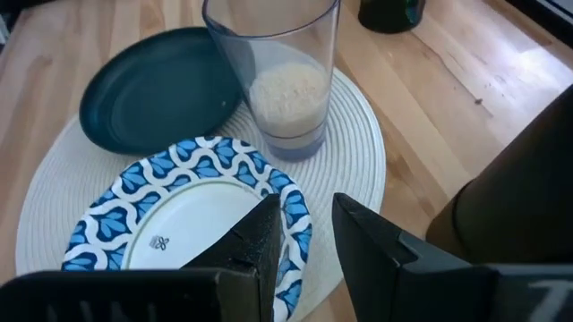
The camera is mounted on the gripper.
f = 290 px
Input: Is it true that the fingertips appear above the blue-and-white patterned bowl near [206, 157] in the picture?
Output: Nope
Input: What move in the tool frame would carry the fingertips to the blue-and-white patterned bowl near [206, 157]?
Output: Left by 3.3 inches, down by 1.3 inches, forward by 5.8 inches
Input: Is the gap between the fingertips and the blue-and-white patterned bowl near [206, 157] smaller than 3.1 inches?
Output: Nope
